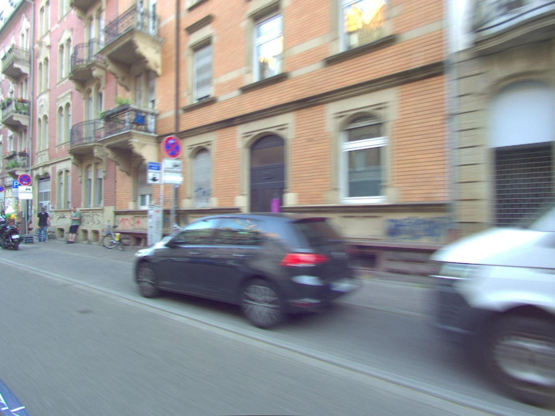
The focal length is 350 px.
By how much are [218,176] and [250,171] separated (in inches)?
46.8

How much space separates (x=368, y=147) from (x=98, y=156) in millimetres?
12147

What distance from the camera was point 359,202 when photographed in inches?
304

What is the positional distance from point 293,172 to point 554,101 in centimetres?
516

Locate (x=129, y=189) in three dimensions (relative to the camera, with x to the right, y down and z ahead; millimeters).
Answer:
(-6034, -739, 13865)

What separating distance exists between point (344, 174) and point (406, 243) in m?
2.15

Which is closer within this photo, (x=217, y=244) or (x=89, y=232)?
(x=217, y=244)

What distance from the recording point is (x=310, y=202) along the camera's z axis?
8502 mm

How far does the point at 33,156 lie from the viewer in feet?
72.4

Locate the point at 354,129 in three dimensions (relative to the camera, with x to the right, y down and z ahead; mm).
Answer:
(1860, -1845, 8436)

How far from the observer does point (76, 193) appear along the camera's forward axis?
1718 cm

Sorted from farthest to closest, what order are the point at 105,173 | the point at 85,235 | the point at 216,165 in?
the point at 85,235, the point at 105,173, the point at 216,165

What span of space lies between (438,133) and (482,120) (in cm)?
74

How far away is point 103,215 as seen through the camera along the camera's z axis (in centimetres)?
1518

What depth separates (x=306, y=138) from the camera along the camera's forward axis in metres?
8.58

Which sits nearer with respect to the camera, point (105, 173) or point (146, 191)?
point (146, 191)

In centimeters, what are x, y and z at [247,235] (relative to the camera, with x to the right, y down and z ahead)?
(-40, 36, 460)

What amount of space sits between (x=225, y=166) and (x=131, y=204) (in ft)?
18.1

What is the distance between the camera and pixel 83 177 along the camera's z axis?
16.8 meters

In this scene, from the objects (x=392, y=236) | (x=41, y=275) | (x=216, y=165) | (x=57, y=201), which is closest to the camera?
(x=392, y=236)

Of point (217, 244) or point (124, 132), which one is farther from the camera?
point (124, 132)

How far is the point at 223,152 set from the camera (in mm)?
10499

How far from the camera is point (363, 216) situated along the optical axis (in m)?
7.65
